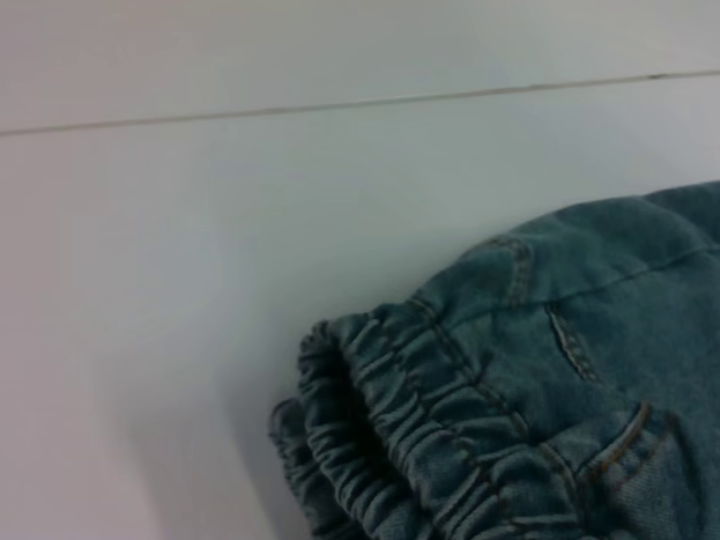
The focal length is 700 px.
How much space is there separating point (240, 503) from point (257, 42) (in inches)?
9.91

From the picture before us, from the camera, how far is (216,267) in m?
0.267

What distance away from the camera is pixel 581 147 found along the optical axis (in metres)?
0.386

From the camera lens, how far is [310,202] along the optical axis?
11.97 inches

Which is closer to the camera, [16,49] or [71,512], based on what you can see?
[71,512]

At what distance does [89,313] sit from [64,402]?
0.035 meters

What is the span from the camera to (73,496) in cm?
20.0

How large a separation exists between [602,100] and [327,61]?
6.63 inches

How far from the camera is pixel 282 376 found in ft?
0.798

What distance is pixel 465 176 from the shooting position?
343 mm

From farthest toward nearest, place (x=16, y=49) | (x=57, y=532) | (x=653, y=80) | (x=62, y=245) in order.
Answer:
(x=653, y=80), (x=16, y=49), (x=62, y=245), (x=57, y=532)

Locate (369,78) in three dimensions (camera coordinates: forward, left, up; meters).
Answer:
(0.379, -0.005, 0.103)

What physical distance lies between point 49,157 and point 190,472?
0.147 meters

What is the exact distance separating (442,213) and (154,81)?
0.148m

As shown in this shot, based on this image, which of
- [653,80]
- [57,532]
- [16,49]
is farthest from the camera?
[653,80]

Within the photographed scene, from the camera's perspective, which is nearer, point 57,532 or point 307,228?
point 57,532

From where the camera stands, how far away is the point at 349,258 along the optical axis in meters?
0.288

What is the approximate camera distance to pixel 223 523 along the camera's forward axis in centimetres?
20.6

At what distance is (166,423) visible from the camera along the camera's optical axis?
22.1cm

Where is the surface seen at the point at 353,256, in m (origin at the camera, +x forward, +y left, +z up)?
(0.290, 0.003, 0.006)

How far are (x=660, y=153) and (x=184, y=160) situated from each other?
0.869ft

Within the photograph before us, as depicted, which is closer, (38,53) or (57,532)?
(57,532)

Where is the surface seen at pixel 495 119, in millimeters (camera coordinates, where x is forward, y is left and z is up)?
(383, -73, 81)
